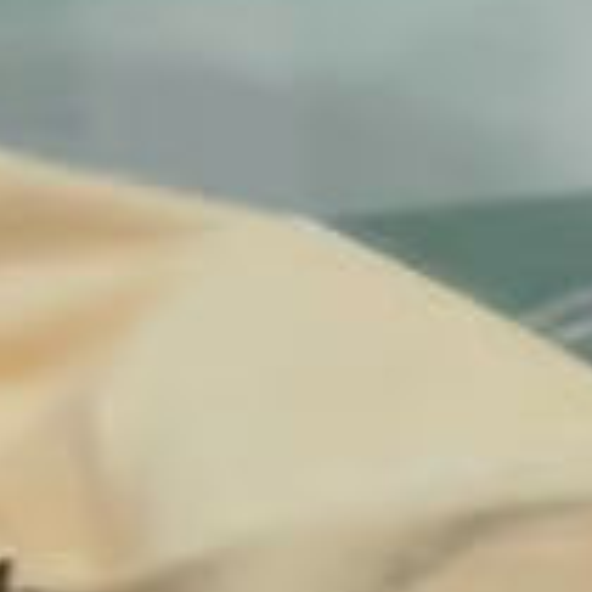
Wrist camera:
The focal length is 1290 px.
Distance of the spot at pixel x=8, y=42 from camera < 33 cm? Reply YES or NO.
YES.
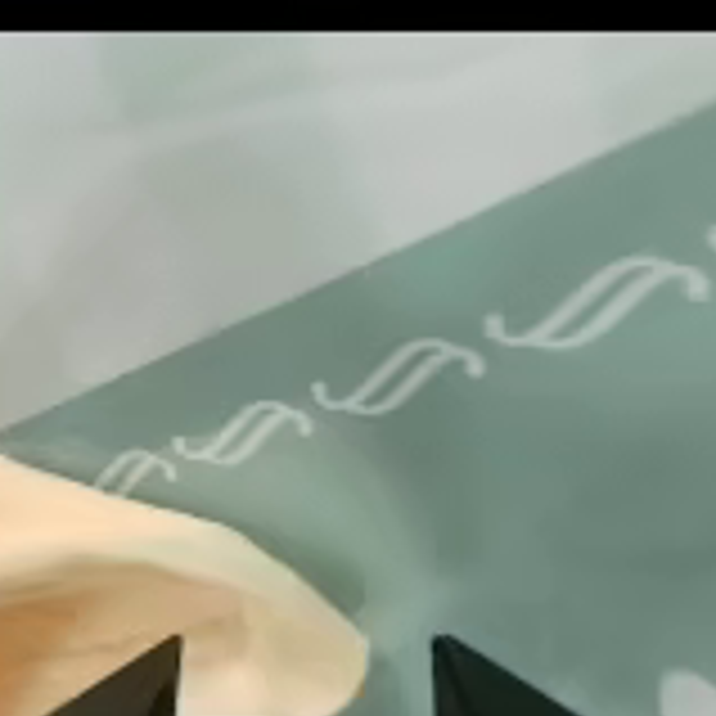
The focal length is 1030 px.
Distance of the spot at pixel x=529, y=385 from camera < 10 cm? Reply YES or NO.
NO.
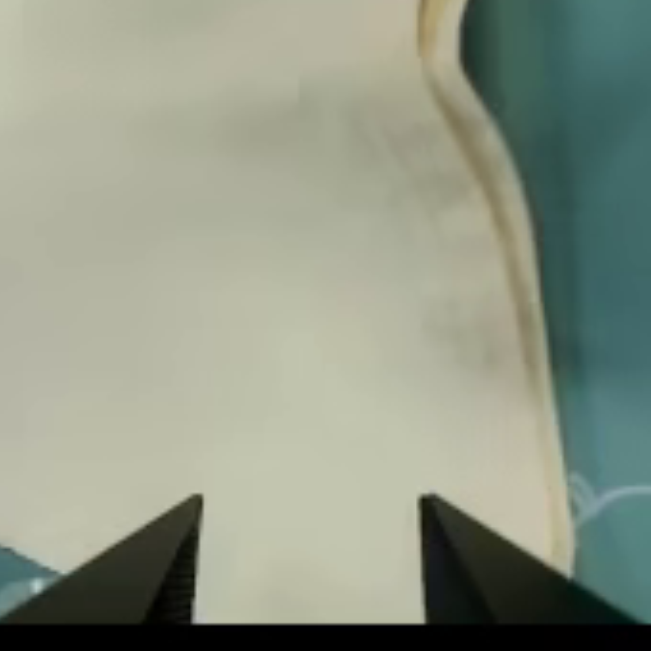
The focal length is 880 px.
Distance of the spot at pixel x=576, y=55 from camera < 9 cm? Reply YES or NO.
NO.
